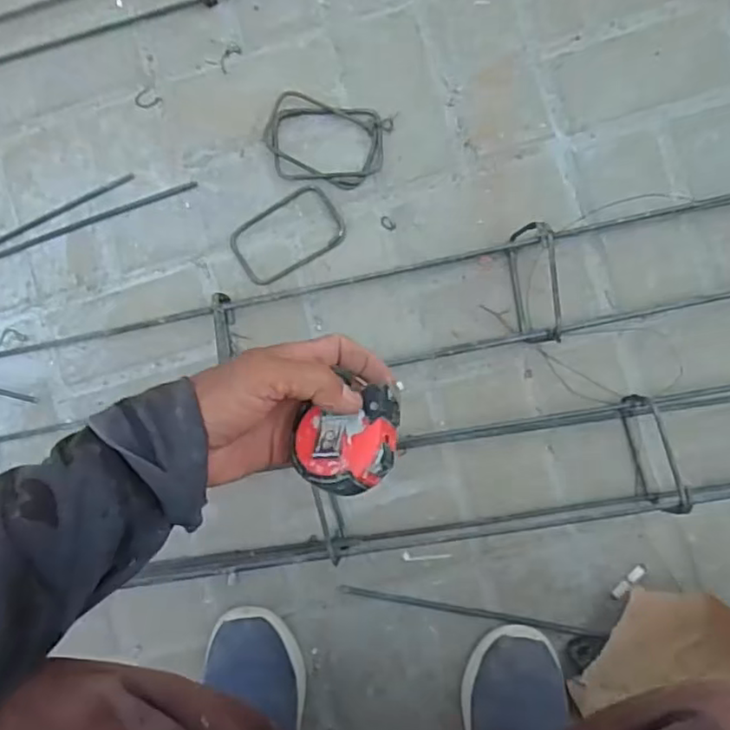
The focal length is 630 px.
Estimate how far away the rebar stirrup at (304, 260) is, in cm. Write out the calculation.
Edge pixels: (240, 266), (335, 206)
True span ≈ 13.0 cm
Apparent span = √((335 − 240)² + (266 − 206)²) = 112 px
Distance from the camera = focal length × true span ÷ apparent span = 630 × 13.0 ÷ 112 = 73.1 cm
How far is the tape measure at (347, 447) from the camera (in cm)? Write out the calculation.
Edge pixels: (360, 385), (360, 494)
True span ≈ 7.0 cm
Apparent span = 494 − 385 = 109 px
Distance from the camera = focal length × true span ÷ apparent span = 630 × 7.0 ÷ 109 = 40.5 cm
